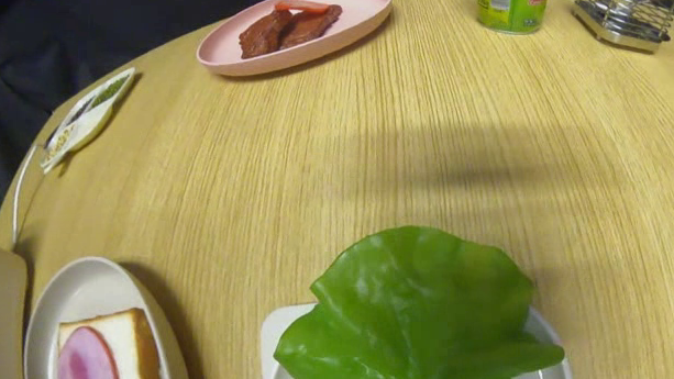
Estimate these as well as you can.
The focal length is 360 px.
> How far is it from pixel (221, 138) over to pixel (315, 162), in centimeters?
Straight line: 9.7 centimeters.
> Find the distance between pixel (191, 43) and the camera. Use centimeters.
It's roughly 46.6 centimeters from the lens.
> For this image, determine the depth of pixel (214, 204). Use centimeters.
Approximately 24.3 centimeters.
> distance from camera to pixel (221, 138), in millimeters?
The camera is 284 millimeters from pixel (221, 138).
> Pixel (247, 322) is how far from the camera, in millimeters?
185 millimeters.
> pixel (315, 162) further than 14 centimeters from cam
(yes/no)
Yes
